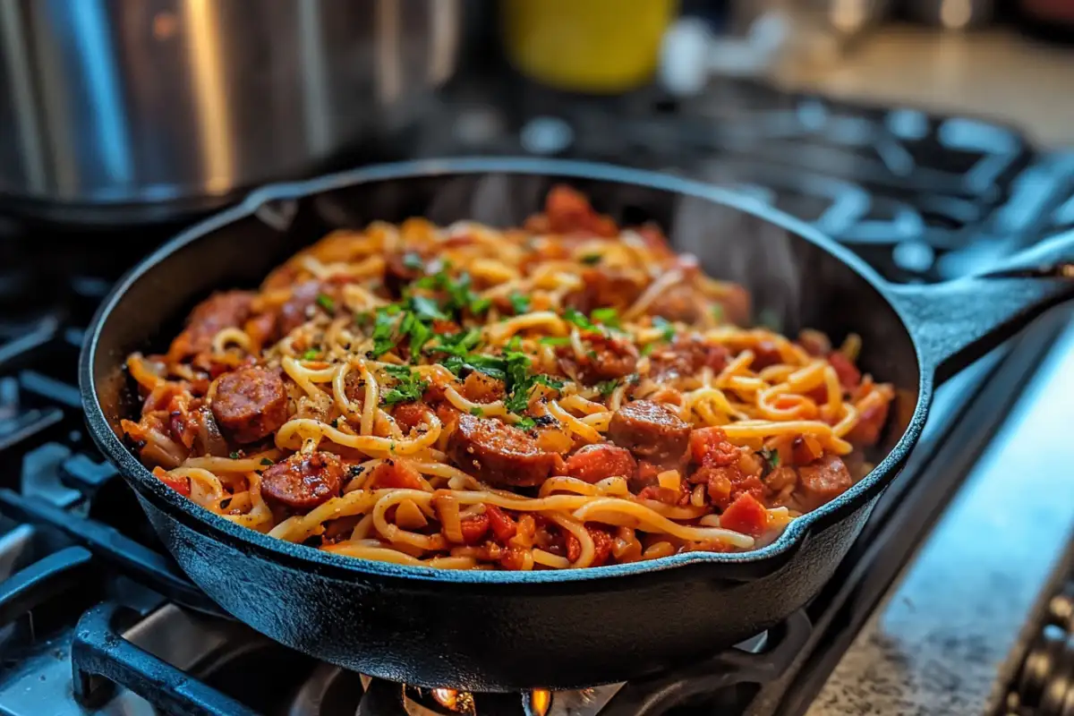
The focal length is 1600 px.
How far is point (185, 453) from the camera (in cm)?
55.7
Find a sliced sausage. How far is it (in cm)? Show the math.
Pixel: (498, 453)
Edge pixels: (451, 435), (549, 472)
Apparent size = √((549 - 451)² + (472 - 435)²) = 105 px
Physical size ≈ 3.5 cm
Distance = focal length × physical size / apparent size = 1600 × 3.5 / 105 = 53.3 cm
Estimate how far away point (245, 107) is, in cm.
71.7
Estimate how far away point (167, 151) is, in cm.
69.9
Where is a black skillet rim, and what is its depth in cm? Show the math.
Pixel: (484, 576)
Edge pixels: (79, 383), (929, 383)
Apparent size = 929 - 79 = 850 px
Physical size ≈ 25.7 cm
Distance = focal length × physical size / apparent size = 1600 × 25.7 / 850 = 48.4 cm
